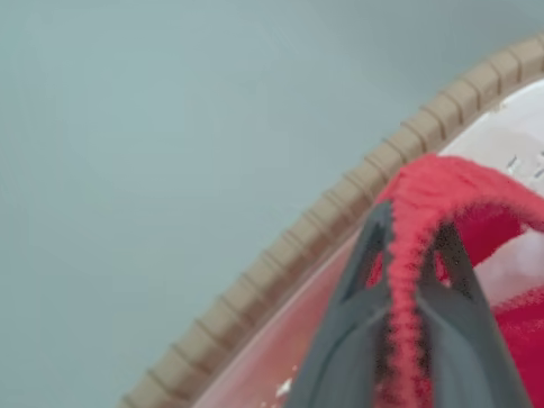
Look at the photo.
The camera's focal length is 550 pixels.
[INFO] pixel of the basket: x=355, y=183
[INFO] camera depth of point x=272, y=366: 14 cm
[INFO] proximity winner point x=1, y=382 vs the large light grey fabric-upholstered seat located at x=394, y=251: No large light grey fabric-upholstered seat visible
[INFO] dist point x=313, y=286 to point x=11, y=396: 20 cm
